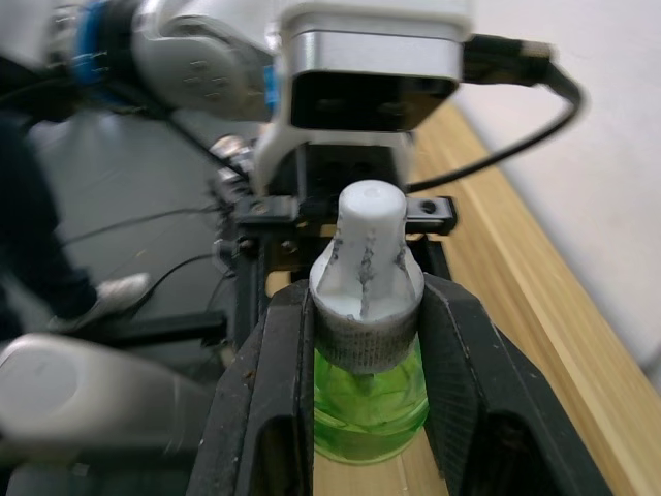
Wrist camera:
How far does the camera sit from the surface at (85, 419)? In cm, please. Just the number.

30.8

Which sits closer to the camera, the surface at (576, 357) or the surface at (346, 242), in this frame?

surface at (346, 242)

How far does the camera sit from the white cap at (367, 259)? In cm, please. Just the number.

8.1

